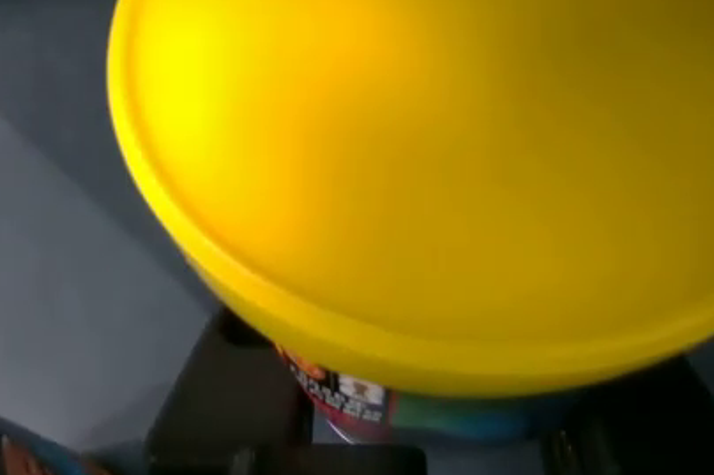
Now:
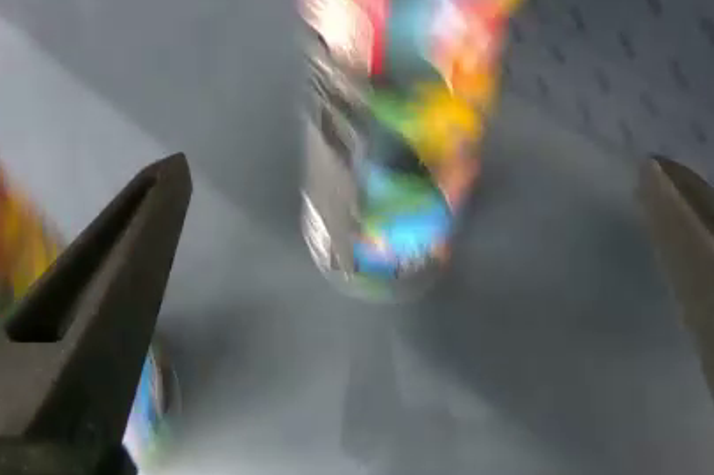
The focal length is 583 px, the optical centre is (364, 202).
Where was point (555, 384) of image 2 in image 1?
out of view
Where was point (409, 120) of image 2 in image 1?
moved
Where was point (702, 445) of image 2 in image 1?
out of view
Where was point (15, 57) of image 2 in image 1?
out of view
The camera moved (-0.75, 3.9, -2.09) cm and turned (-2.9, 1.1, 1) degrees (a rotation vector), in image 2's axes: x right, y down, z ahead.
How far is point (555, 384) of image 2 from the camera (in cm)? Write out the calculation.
In image 1: out of view, so can't triangulate
Depth by eye ≈ 24.0 cm
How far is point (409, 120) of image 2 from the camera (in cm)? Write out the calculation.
In image 1: it moved, so can't triangulate
Depth by eye ≈ 14.9 cm
